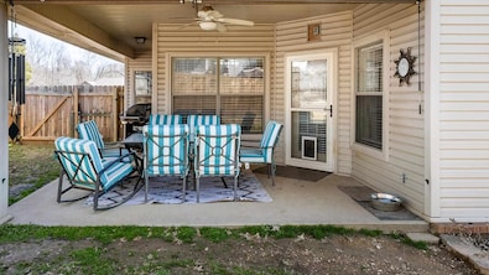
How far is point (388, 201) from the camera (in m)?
4.184
